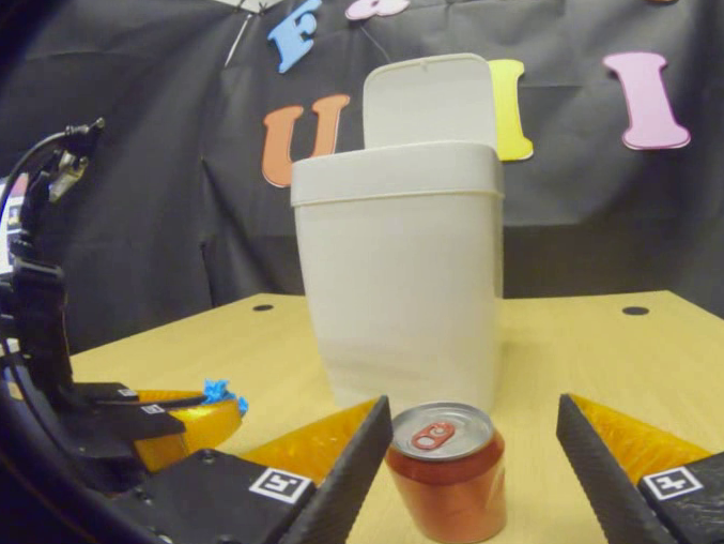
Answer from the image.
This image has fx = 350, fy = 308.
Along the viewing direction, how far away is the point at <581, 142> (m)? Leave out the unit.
0.569

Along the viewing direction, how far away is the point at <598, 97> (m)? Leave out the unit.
0.525

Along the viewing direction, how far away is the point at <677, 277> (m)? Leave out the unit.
0.510

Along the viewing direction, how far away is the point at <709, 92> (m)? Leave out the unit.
0.352

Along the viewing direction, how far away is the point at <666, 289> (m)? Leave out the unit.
0.532

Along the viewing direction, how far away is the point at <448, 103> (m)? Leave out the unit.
0.403

